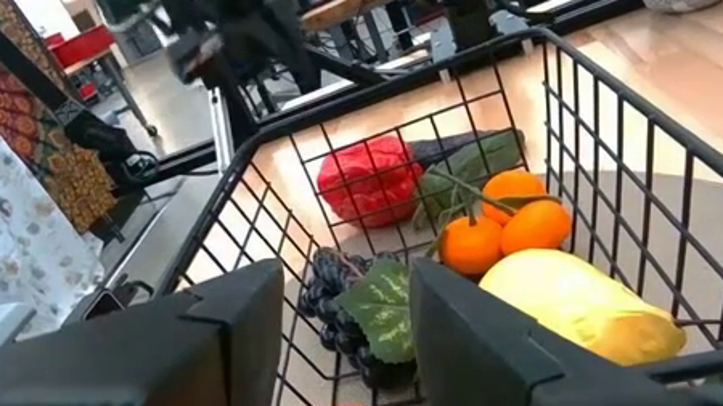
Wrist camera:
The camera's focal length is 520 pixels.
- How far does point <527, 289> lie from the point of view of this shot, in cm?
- Approx. 21.4 centimeters
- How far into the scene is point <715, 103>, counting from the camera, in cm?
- Approx. 42.3 centimeters
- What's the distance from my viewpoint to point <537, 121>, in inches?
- Approx. 20.2 inches
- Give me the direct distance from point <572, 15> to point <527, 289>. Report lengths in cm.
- Approx. 58.7 centimeters
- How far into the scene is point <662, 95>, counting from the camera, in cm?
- Approx. 46.6 centimeters
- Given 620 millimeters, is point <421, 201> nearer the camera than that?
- Yes
